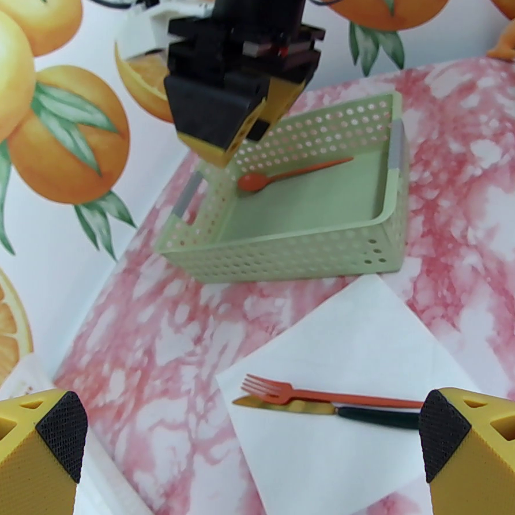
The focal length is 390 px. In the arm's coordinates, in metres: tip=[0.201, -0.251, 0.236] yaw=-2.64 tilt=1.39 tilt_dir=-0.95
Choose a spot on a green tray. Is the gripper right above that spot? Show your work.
Green tray: pixel (279, 219)
Going straight down, the gripper lands at: (404, 488)
Offset right in the picture ≈ -0.068 m
Offset up in the picture ≈ 0.353 m
Picture right, in the arm's axes = (cos(yaw), sin(yaw)) = (cos(-2.64), sin(-2.64)) = (-0.877, -0.481)
Picture up, in the arm's axes = (-sin(yaw), cos(yaw)) = (0.481, -0.877)
Move = offset right × picture right + offset up × picture up = -0.068 × (-0.877, -0.481) + 0.353 × (0.481, -0.877) = (0.229, -0.277) m
New position = tip + move = (0.201, -0.251) + (0.229, -0.277) = (0.430, -0.528) m
Distance to move = √(0.229² + (-0.277)²) = 0.359 m
Lined up (within 0.02 m)? 0.359 ≥ 0.02, so no
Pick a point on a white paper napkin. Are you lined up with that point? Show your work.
White paper napkin: pixel (320, 467)
Going straight down, the gripper lands at: (404, 488)
Offset right in the picture ≈ -0.065 m
Offset up in the picture ≈ 0.038 m
Picture right, in the arm's axes = (cos(yaw), sin(yaw)) = (cos(-2.64), sin(-2.64)) = (-0.877, -0.481)
Picture up, in the arm's axes = (-sin(yaw), cos(yaw)) = (0.481, -0.877)
Move = offset right × picture right + offset up × picture up = -0.065 × (-0.877, -0.481) + 0.038 × (0.481, -0.877) = (0.075, -0.002) m
New position = tip + move = (0.201, -0.251) + (0.075, -0.002) = (0.276, -0.253) m
Distance to move = √(0.075² + (-0.002)²) = 0.075 m
Lined up (within 0.02 m)? 0.075 ≥ 0.02, so no
